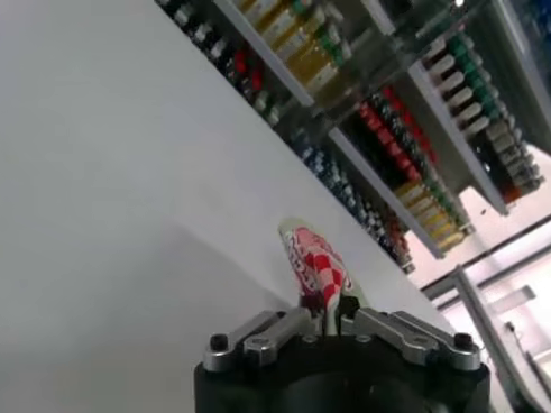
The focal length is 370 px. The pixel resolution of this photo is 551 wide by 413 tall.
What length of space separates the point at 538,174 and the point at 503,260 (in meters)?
1.174

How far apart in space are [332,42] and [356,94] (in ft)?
0.664

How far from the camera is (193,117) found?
1.250 ft

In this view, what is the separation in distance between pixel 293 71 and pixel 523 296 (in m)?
1.353

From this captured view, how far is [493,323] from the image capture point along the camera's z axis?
1.257m

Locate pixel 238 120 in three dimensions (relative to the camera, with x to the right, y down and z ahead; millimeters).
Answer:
(-45, -108, 472)

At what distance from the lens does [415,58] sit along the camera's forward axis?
3.635 feet

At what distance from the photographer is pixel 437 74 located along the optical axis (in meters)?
1.282

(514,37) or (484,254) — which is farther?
(484,254)

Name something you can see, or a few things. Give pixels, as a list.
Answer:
- shirt (318, 264)

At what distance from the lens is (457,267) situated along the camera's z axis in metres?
1.521

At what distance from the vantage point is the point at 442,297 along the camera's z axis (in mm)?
2634

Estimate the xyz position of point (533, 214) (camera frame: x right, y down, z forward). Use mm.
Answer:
(1649, 53, 2195)

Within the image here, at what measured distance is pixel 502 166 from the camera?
58.56 inches

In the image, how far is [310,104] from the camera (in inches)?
50.85

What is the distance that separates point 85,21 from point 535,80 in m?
1.531

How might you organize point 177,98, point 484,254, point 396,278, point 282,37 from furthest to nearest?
point 484,254 > point 282,37 > point 396,278 > point 177,98

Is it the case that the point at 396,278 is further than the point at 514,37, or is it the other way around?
the point at 514,37
